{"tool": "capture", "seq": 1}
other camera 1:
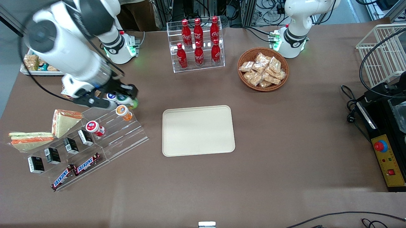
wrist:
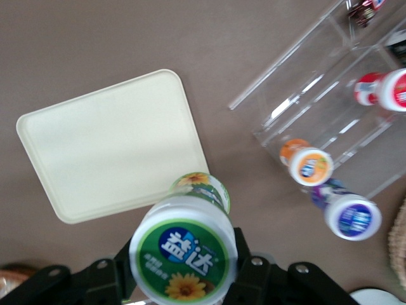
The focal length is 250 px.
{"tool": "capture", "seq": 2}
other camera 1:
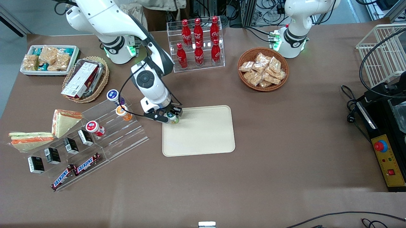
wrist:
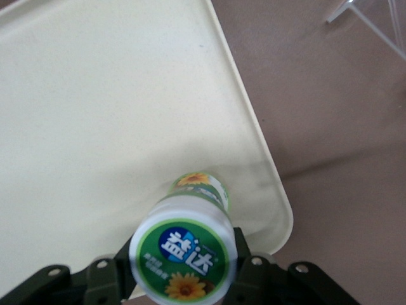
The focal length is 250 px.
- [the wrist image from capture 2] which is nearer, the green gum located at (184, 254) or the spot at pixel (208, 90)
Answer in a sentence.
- Between the green gum located at (184, 254) and the spot at pixel (208, 90), the one closer to the camera is the green gum located at (184, 254).
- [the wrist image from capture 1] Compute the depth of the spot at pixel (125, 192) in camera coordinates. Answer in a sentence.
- Along the camera's viewing axis, the spot at pixel (125, 192) is 22.0 inches out.
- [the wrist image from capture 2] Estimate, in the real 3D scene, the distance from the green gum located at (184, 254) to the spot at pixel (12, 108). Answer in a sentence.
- distance from the green gum located at (184, 254) to the spot at pixel (12, 108) is roughly 8.3 inches
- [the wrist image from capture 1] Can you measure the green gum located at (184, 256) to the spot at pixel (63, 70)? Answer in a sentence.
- The Euclidean distance from the green gum located at (184, 256) to the spot at pixel (63, 70) measures 20.8 inches.
